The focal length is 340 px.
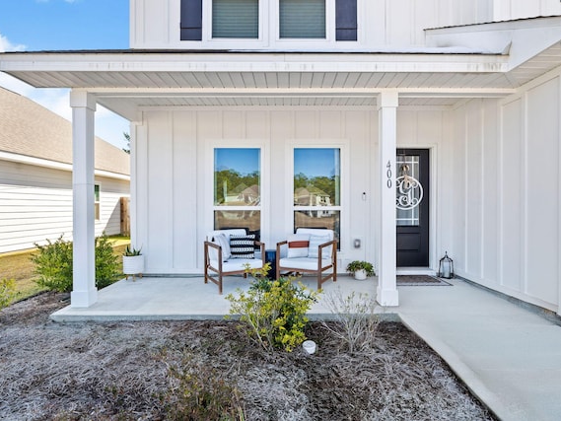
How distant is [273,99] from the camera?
4947 millimetres

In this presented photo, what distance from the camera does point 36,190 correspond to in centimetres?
963

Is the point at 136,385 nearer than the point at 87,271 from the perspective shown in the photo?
Yes

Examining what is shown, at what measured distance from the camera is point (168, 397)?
6.98ft

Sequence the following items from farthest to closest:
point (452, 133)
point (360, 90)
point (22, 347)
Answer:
point (452, 133) → point (360, 90) → point (22, 347)

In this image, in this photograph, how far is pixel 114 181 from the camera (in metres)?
13.5

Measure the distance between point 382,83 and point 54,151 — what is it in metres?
10.1

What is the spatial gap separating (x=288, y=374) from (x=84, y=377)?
5.08 ft

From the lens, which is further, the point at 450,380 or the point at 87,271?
the point at 87,271

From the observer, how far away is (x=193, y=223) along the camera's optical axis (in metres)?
5.65

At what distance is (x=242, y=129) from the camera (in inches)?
221

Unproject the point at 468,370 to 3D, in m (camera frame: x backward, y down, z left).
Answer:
(-2.47, 1.19, -1.41)

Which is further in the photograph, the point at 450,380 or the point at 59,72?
the point at 59,72

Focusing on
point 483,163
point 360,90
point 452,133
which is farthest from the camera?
point 452,133

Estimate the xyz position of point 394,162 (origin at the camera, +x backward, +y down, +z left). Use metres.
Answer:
(-3.93, -0.57, -1.35)

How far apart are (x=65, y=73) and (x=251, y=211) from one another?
3.07 m

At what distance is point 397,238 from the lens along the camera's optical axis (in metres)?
5.70

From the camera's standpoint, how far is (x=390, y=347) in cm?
295

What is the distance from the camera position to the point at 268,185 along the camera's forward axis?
5.60 meters

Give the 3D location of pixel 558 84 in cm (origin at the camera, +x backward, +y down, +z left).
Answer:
(-335, -130, -285)

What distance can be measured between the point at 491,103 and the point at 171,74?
4154 millimetres

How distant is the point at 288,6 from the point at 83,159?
3796 mm

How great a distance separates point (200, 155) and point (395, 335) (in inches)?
160
